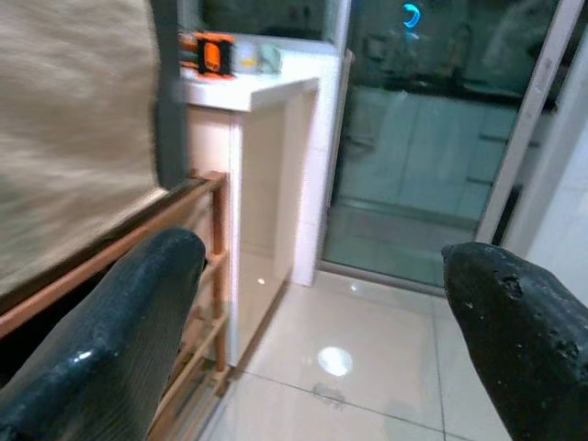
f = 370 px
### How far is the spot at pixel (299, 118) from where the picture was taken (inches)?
The spot at pixel (299, 118) appears at a camera distance of 39.6 inches.

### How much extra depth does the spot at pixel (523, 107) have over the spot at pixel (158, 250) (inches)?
The distance from the camera to the spot at pixel (523, 107) minus the distance to the spot at pixel (158, 250) comes out to 39.0 inches.

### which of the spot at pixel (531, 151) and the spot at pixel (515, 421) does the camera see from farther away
Seen from the camera, of the spot at pixel (531, 151) and the spot at pixel (515, 421) the further one is the spot at pixel (531, 151).

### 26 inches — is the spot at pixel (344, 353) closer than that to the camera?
No

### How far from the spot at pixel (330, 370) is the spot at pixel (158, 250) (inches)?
distance from the spot at pixel (158, 250) to the spot at pixel (330, 370) is roughly 41.8 inches

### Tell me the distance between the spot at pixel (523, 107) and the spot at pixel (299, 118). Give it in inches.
The vector from the spot at pixel (523, 107) to the spot at pixel (299, 118) has a length of 25.8 inches.

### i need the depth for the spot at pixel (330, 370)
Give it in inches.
In camera coordinates, the spot at pixel (330, 370) has a depth of 40.9 inches.

